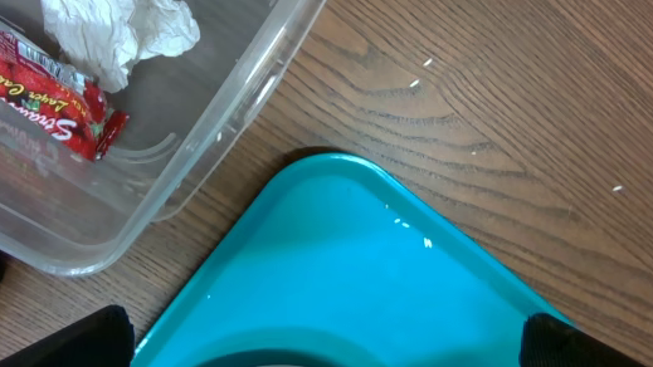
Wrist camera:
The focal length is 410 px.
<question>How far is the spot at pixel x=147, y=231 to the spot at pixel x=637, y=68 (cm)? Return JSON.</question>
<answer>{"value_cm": 32.8}</answer>
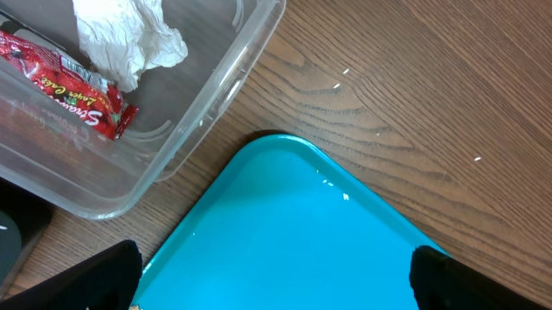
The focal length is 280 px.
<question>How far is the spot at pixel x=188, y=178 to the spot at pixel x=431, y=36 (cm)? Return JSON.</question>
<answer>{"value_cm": 24.9}</answer>
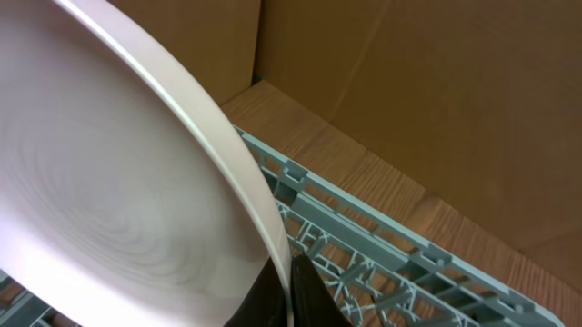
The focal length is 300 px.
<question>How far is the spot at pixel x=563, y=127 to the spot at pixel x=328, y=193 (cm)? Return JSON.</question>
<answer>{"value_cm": 28.4}</answer>
